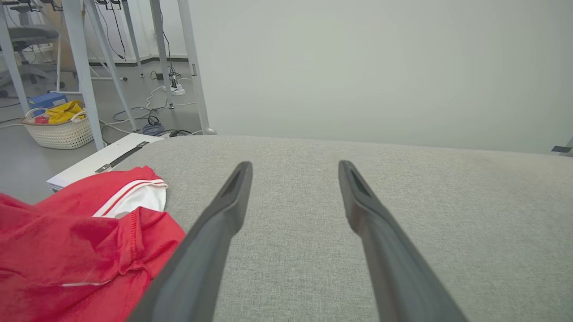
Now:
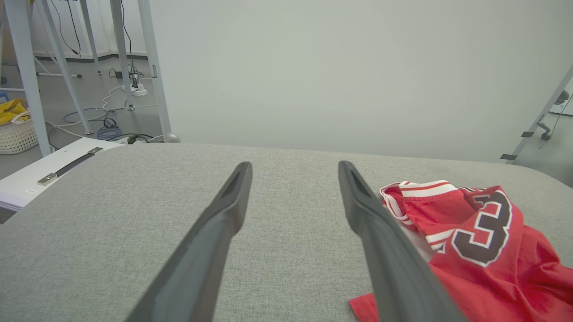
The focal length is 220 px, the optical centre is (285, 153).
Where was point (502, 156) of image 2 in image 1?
[554, 148]
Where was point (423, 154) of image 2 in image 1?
[463, 146]
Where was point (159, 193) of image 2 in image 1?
[203, 178]
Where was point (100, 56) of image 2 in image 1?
[142, 60]
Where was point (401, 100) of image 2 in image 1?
[439, 89]
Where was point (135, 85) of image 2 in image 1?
[174, 85]
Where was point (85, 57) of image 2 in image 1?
[129, 61]
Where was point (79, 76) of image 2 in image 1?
[124, 78]
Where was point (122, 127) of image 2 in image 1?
[164, 124]
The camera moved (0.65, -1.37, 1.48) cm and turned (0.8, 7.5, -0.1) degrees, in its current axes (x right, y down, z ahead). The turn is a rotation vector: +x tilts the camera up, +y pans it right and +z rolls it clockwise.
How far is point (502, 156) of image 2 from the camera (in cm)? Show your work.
Same point in image 1: (554, 148)
Lens distortion: too large to triangulate
Depth ≈ 73.9 cm
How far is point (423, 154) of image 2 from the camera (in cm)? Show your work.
Same point in image 1: (463, 146)
Lens distortion: small
With the camera's turn undone = (463, 146) rotated by (-0.8, -7.5, 0.1) degrees = (420, 150)
Parallax in y = 150 − 154 = -4 px, too small to triangulate
Depth ≈ 72.7 cm
